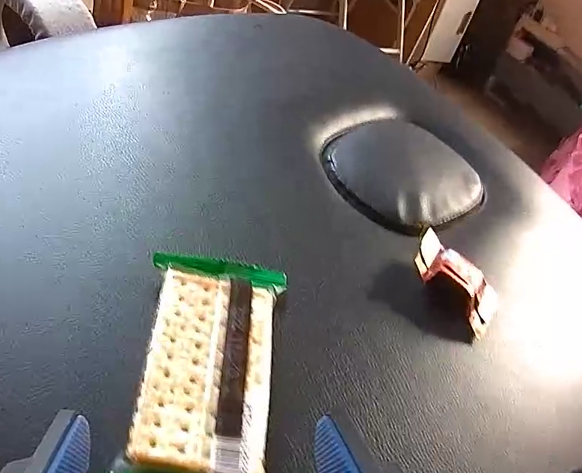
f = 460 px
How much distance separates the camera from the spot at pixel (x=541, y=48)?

195.8 centimetres

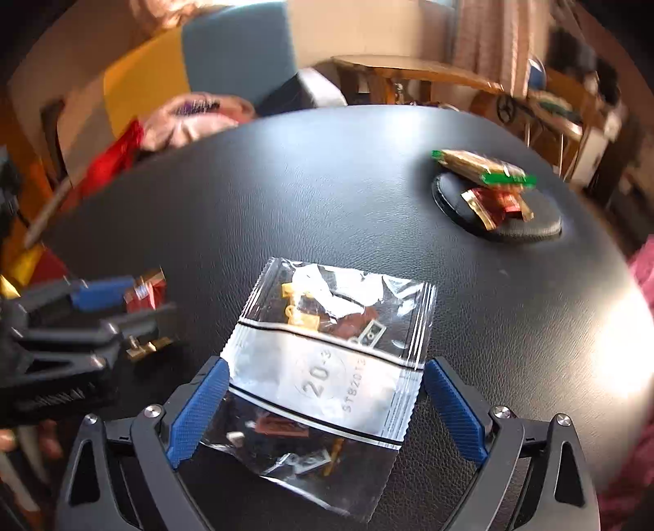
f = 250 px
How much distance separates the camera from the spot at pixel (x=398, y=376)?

11.5 centimetres

